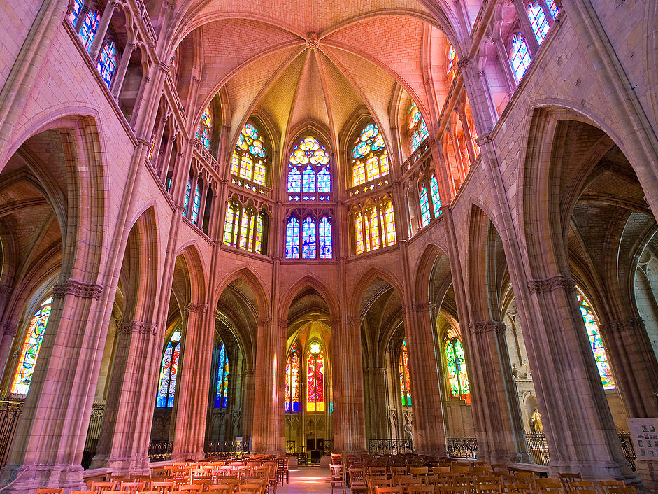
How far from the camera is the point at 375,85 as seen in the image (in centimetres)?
2543

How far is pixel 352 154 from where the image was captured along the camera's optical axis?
27.9 meters

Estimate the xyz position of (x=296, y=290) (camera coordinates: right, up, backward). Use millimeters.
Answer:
(-1900, -2547, -24171)

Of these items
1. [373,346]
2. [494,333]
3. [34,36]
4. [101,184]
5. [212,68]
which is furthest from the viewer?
[373,346]

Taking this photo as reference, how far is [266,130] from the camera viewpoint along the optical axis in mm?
27826

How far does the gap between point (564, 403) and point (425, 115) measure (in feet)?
49.1

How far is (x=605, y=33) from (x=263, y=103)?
21.3 meters

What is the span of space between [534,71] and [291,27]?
15287 mm

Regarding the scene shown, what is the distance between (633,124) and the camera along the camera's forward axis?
313 inches

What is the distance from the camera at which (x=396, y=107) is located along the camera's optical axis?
83.7ft

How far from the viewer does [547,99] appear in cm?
1097

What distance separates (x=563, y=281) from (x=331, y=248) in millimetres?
15405

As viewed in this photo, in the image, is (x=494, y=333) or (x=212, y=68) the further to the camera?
(x=212, y=68)

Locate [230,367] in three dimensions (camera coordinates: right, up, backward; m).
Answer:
(-7.91, -9.58, -32.89)

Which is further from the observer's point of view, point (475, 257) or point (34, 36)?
point (475, 257)

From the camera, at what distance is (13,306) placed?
672 inches

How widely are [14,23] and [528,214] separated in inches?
520

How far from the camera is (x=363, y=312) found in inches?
1034

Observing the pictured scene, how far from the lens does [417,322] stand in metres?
20.8

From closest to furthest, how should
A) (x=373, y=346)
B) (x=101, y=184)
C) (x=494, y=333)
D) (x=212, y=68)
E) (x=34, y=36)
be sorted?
(x=34, y=36) < (x=101, y=184) < (x=494, y=333) < (x=212, y=68) < (x=373, y=346)

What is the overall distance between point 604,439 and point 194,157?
18898 mm

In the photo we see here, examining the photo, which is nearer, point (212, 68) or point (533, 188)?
point (533, 188)

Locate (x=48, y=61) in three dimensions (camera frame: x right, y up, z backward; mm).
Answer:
(-6206, 4104, -8936)
